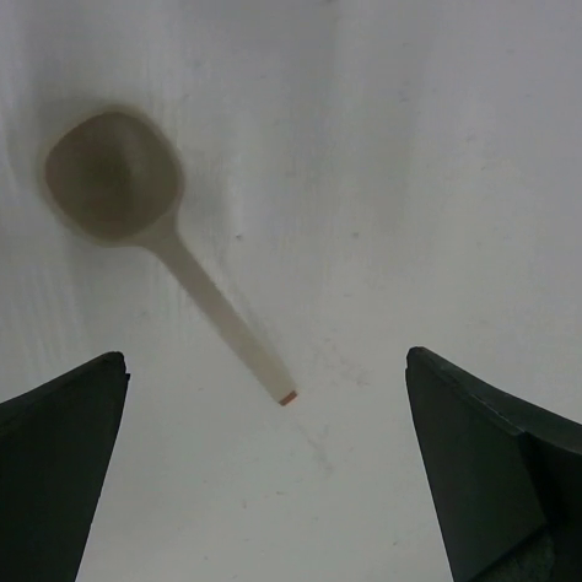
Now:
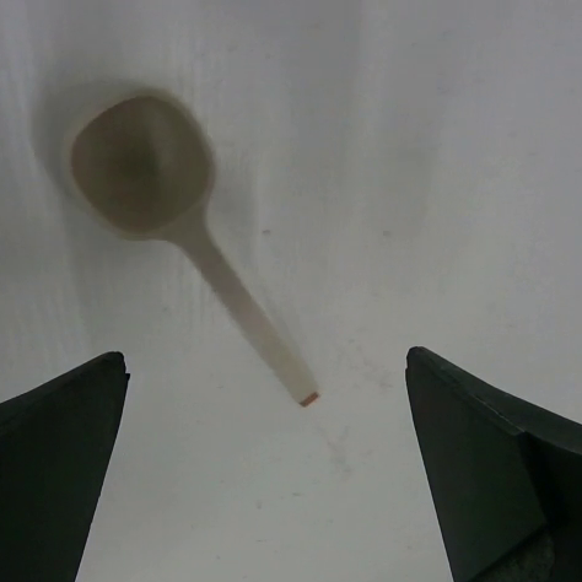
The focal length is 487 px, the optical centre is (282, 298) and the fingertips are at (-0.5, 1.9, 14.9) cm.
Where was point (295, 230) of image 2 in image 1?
[266, 235]
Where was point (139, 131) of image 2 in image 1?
[111, 141]
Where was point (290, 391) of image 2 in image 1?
[269, 390]
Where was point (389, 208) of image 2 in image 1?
[361, 210]
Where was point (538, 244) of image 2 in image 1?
[512, 242]
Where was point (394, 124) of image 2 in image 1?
[364, 129]
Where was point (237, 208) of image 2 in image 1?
[209, 215]
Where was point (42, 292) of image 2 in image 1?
[22, 297]
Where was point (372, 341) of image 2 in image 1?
[347, 340]
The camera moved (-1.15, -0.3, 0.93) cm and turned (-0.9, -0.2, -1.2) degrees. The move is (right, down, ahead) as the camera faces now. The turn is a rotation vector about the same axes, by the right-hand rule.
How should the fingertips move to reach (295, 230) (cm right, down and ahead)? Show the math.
Same point in image 1: (266, 235)
Lens distortion: small
Corrected for the turn = (266, 235) rotated by (0.9, 0.2, 1.2) degrees = (269, 227)
Parallax in x = 269 − 295 = -26 px
Pixels from centre = 269 − 282 = -13 px
Depth = (focal length × move right − pixels from centre × move ahead) / parallax = (487 × (-1.15) − (-13) × 0.93) / (-26) = (-560.05 − (-12.09)) / (-26) = -547.96 / (-26) = 21.1 cm
Right of the camera = (x − centre x) × depth / focal length = (295 − 282) × 21.1 / 487 = 0.6 cm
Down from the camera = (y − centre y) × depth / focal length = (230 − 298) × 21.1 / 487 = -2.9 cm
From the fingertips = (right, down, depth) − fingertips = (0.6, -2.9, 21.1) − (-0.5, 1.9, 14.9) = (1.1, -4.8, 6.2) cm
Is that point where the fingertips would close? no
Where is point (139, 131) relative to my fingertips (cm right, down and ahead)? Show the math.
Same point in image 1: (111, 141)
Lens distortion: small
Corrected for the turn = (111, 141) rotated by (0.9, 0.2, 1.2) degrees = (115, 129)
Parallax in x = 115 − 139 = -24 px
Pixels from centre = 115 − 282 = -167 px
Depth = (focal length × move right − pixels from centre × move ahead) / parallax = (487 × (-1.15) − (-167) × 0.93) / (-24) = (-560.05 − (-155.31)) / (-24) = -404.74 / (-24) = 16.9 cm
Right of the camera = (x − centre x) × depth / focal length = (139 − 282) × 16.9 / 487 = -5.0 cm
Down from the camera = (y − centre y) × depth / focal length = (131 − 298) × 16.9 / 487 = -5.8 cm
From the fingertips = (right, down, depth) − fingertips = (-5.0, -5.8, 16.9) − (-0.5, 1.9, 14.9) = (-4.5, -7.7, 2.0) cm
Is that point where the fingertips would close? no
